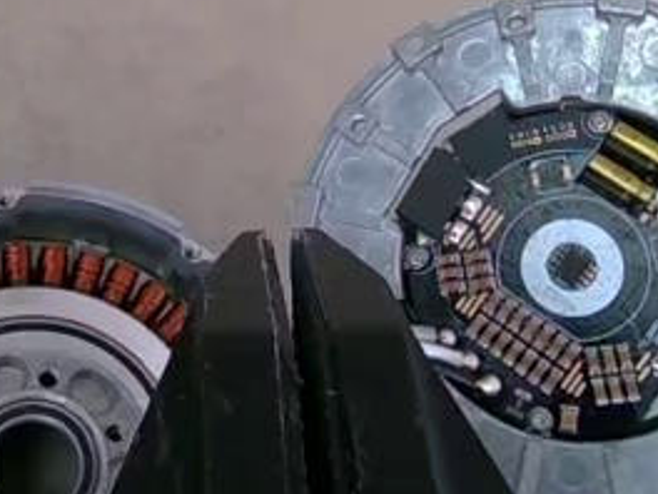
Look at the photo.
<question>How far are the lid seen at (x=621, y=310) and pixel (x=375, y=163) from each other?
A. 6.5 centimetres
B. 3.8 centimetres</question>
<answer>B</answer>
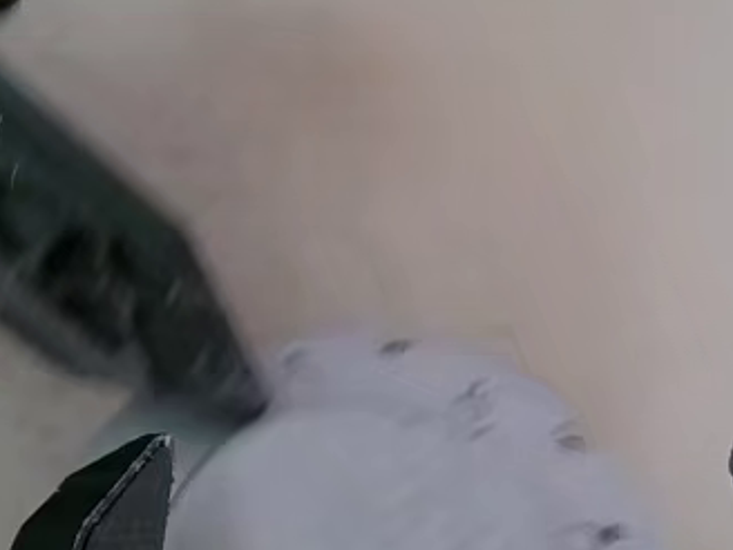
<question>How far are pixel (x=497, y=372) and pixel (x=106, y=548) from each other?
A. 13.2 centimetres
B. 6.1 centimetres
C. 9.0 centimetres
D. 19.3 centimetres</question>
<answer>C</answer>
